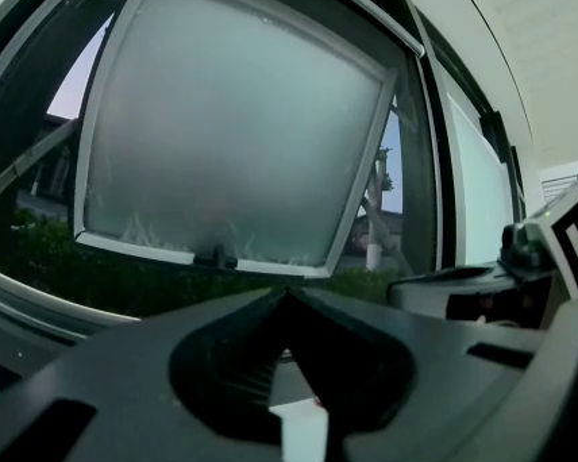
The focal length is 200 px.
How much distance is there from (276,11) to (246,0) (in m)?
0.085

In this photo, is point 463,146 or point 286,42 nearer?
point 286,42

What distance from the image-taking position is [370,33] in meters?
0.387

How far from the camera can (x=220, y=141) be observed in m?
0.456

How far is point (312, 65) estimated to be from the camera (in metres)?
0.443

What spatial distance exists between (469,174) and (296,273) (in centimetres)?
92.2

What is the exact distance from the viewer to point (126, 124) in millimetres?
363

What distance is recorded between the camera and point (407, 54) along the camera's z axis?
43.1cm

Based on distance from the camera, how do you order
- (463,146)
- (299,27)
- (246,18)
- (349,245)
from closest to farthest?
(246,18)
(299,27)
(349,245)
(463,146)

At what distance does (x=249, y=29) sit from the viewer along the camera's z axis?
0.351 meters

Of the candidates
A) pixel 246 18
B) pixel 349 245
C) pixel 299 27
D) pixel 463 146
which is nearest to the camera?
pixel 246 18

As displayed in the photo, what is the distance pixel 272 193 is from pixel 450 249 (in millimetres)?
466

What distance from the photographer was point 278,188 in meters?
0.561

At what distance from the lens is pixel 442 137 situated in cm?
41.2

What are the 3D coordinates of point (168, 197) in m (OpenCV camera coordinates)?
(-0.306, -0.074, 0.470)

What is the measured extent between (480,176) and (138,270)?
1536 mm

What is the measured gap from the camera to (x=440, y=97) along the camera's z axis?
1.343 ft

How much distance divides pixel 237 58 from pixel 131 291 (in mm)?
633

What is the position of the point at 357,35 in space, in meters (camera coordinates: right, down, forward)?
(0.205, -0.559, 0.410)

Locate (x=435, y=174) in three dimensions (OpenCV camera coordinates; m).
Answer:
(0.347, -0.119, 0.407)

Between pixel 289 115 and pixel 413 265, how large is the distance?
494 mm

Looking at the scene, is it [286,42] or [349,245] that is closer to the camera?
[286,42]

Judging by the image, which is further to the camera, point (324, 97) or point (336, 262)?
point (336, 262)
